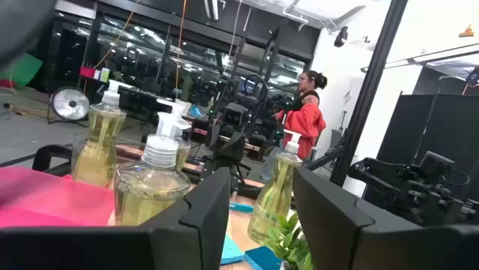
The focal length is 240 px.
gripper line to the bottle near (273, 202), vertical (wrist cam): 250 millimetres down
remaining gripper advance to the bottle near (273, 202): 342 millimetres
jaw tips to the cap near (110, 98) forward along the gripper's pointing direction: 338 millimetres
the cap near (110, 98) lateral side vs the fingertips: left
